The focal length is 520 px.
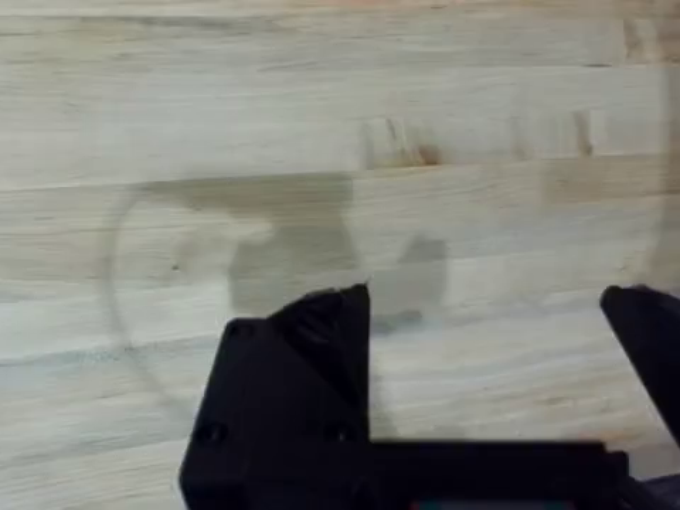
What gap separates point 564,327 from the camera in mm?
523

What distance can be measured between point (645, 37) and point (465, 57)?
0.20 m

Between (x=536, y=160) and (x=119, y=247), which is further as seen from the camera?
(x=536, y=160)

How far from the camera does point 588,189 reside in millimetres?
518

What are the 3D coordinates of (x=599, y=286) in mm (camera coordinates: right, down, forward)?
(273, 33, 526)

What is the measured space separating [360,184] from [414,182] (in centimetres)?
5.2

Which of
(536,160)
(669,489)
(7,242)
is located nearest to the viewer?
(7,242)

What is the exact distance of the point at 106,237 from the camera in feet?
1.48

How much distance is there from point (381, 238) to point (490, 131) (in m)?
0.15

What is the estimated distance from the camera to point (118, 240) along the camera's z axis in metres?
0.45

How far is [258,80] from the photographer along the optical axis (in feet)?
1.52

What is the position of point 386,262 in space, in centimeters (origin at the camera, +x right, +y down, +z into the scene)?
(4.4, 0.7, 49.0)

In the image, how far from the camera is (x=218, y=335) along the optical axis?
46.9cm

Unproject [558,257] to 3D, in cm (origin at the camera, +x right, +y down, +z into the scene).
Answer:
(22.5, 0.2, 51.7)

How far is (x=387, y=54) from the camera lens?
47.8 centimetres

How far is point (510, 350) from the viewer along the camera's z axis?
51.5 centimetres

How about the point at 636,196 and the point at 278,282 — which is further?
the point at 636,196

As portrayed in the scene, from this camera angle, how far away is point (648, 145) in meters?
0.53

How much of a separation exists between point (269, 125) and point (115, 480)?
0.34 m

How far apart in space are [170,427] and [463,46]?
445 millimetres

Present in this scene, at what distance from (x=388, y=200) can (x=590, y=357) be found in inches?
10.77

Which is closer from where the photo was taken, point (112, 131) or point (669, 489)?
point (112, 131)

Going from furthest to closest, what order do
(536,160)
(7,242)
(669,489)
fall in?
(669,489) > (536,160) > (7,242)
